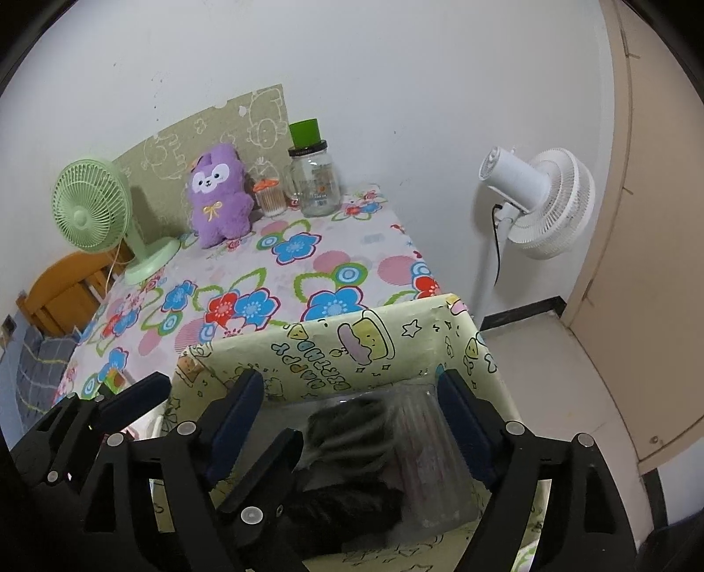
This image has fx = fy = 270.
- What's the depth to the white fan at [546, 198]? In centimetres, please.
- 44.4 cm
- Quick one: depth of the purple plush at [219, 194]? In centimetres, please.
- 46.1 cm
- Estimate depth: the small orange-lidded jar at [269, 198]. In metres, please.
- 0.521 m
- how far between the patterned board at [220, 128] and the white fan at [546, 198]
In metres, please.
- 0.731 m
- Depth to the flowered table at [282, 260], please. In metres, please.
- 0.409 m
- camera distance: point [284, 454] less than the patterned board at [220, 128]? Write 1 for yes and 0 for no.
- 1
